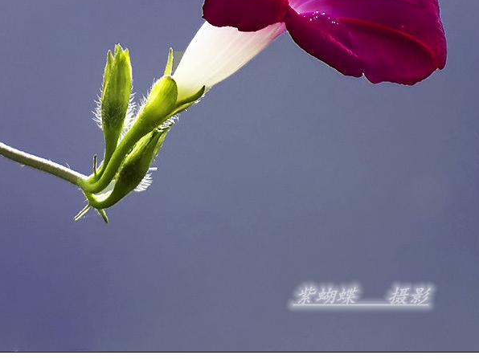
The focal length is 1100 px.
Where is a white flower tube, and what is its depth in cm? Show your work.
Position in the image: (219, 55)
Edge pixels: (174, 79), (280, 22)
Span in pixels = √((280 - 174)² + (79 - 22)²) = 120 px
Physical span ≈ 2.5 cm
Distance from the camera = focal length × physical span / span in pixels = 1100 × 2.5 / 120 = 22.9 cm
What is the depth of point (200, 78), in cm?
23.4
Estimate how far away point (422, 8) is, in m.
0.227
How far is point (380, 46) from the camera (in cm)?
22.0
